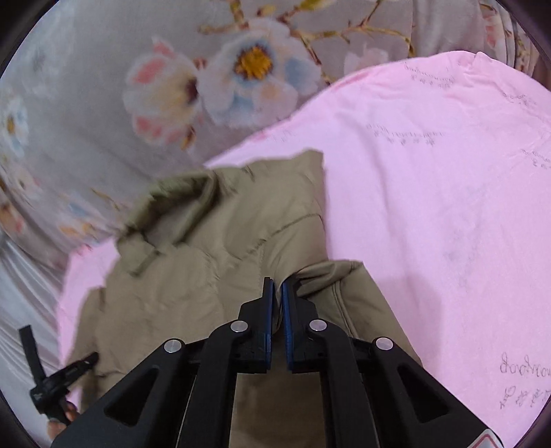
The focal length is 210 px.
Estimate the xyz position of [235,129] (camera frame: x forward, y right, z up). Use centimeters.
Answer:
(38.3, -8.1, 20.2)

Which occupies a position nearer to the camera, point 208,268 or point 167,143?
point 208,268

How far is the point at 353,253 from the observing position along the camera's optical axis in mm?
166

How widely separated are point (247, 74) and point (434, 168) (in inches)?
12.61

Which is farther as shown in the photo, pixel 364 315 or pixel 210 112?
pixel 210 112

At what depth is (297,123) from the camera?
34.3 cm

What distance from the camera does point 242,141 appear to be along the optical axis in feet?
1.332

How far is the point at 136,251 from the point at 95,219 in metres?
0.330

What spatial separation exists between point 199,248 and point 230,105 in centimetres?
26.7

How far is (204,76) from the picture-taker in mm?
277

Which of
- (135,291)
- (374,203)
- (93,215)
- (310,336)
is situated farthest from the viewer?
(93,215)

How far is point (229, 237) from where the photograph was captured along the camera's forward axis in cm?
22.5

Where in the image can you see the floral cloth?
[85, 144]

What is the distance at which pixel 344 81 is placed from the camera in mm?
314

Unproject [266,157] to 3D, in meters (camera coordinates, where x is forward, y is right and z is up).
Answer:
(0.319, -0.016, 0.116)

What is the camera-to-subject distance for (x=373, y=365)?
6.0 centimetres

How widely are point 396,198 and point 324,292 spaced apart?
11.1 centimetres

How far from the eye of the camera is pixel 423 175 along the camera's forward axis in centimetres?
16.8
